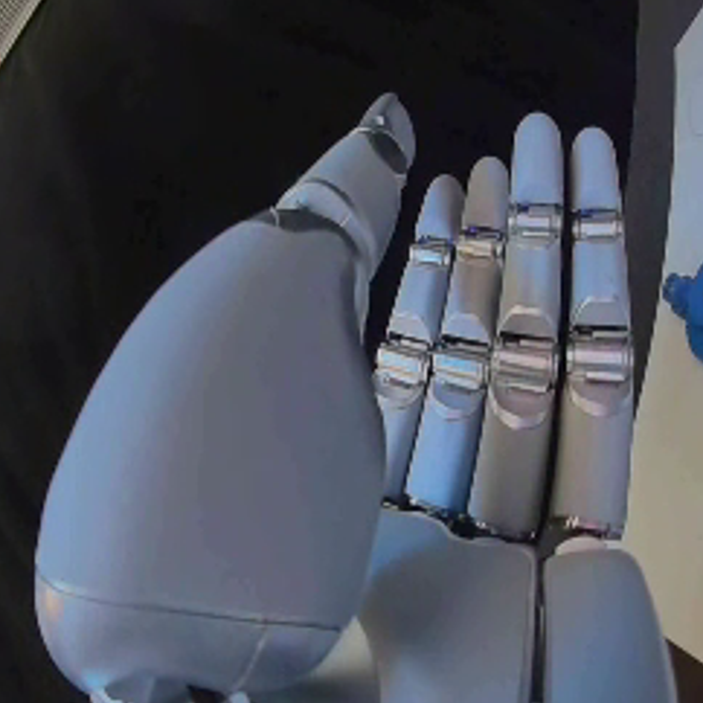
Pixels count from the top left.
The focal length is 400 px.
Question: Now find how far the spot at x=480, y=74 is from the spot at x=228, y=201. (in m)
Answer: 0.496 metres or so.

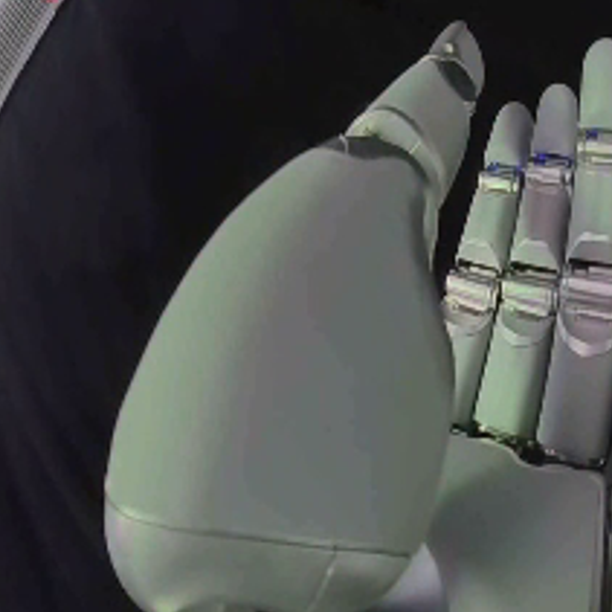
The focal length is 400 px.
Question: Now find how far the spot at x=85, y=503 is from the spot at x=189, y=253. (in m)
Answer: 0.461 metres or so.

